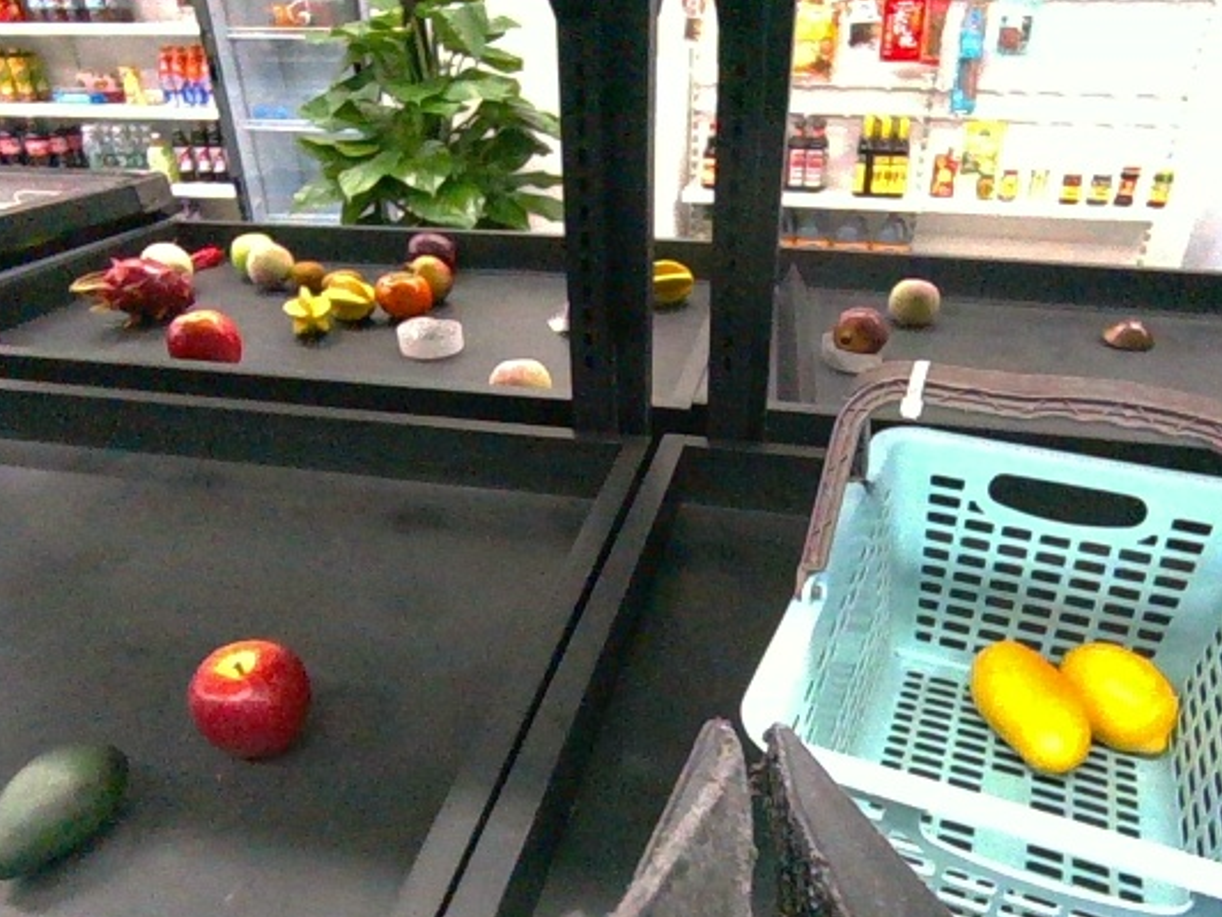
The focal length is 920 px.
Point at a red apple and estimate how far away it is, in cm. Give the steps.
Position in the image: (249, 697)
Edges: (249, 640), (249, 759)
Size in the image = 759 - 640 = 119 px
True size ~ 8.3 cm
Distance from the camera = focal length * true size / size in the image = 920 * 8.3 / 119 = 64.2 cm
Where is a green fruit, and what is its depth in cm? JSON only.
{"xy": [51, 812], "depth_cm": 56.2}
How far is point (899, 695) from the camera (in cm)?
69.8
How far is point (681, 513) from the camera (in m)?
0.96
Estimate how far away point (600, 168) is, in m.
0.83
